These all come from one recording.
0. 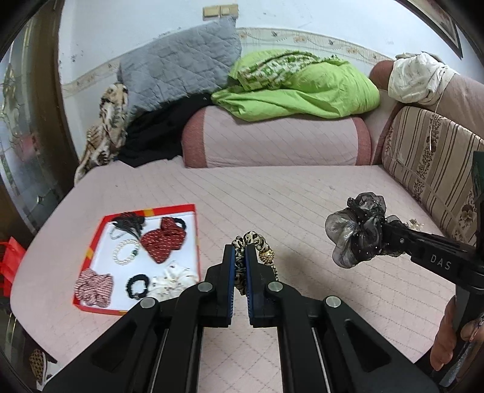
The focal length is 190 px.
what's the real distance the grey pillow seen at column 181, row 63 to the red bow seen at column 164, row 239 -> approx. 70.3 centimetres
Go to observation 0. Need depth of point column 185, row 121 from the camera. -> approx. 66.5 centimetres
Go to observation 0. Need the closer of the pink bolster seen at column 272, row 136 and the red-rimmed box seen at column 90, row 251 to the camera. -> the red-rimmed box
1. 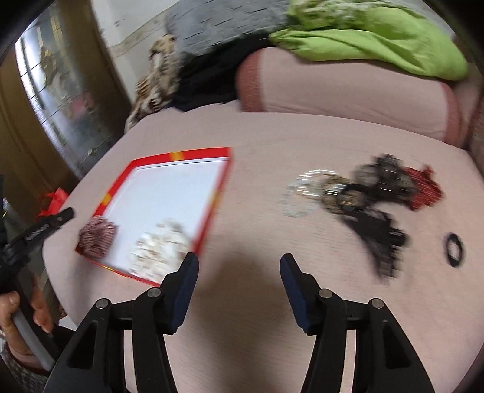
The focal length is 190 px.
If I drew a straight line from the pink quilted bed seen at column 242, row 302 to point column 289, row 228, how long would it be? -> approx. 11.1 centimetres
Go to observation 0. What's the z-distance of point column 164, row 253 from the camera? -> approx. 32.5 centimetres
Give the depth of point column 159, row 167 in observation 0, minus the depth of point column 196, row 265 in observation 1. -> 54.4 centimetres
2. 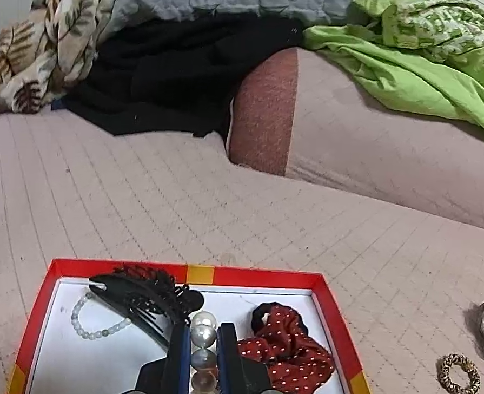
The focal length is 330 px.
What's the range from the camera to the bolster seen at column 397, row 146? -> approx. 55.5 centimetres
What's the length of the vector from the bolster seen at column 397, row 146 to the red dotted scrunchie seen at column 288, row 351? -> approx. 45.9 centimetres
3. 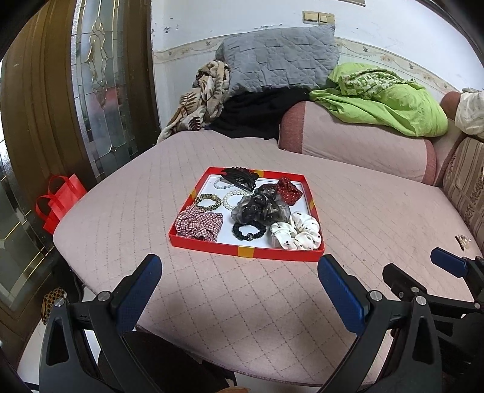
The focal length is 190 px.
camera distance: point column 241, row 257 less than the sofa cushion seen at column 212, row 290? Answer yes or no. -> no
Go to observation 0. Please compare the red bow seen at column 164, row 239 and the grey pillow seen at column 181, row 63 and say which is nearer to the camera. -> the red bow
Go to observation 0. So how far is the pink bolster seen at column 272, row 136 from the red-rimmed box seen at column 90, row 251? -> approx. 66.2 centimetres
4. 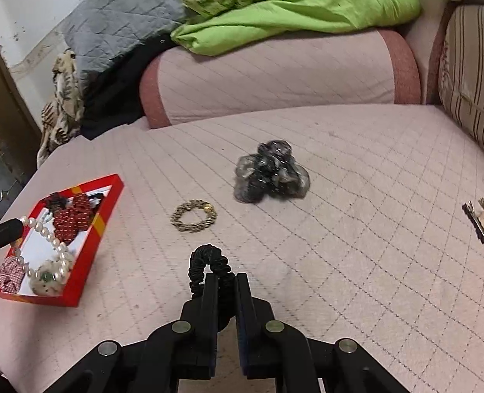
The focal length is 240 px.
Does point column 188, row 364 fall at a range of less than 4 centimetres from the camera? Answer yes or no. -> no
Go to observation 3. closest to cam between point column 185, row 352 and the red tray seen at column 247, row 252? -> point column 185, row 352
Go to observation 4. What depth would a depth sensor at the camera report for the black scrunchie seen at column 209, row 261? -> approx. 12.3 centimetres
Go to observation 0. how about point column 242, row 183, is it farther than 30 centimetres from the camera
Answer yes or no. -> yes
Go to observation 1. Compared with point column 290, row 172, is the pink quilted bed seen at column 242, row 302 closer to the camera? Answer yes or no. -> yes
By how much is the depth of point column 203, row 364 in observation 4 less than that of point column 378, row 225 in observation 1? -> 11.0 centimetres
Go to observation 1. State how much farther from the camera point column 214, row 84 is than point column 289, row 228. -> approx. 32.3 centimetres
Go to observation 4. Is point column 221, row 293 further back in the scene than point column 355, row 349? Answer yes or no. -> yes
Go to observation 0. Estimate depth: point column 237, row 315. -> approx. 25.1 centimetres
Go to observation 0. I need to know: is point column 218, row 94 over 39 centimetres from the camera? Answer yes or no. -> yes
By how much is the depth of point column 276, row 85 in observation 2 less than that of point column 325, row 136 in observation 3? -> 9.8 centimetres
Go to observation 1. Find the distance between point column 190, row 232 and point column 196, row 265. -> approx. 15.1 centimetres
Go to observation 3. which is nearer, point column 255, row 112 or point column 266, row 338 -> point column 266, row 338
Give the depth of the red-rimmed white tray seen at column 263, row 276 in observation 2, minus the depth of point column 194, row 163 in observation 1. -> -6.0 centimetres
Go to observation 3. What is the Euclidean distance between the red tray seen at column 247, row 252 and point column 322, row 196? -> approx. 27.1 centimetres
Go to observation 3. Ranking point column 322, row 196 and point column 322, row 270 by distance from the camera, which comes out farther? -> point column 322, row 196
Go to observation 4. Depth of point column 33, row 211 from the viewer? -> approx. 39.9 centimetres
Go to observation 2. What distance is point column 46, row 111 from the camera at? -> approx. 57.7 centimetres
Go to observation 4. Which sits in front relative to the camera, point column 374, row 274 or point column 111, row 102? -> point column 374, row 274
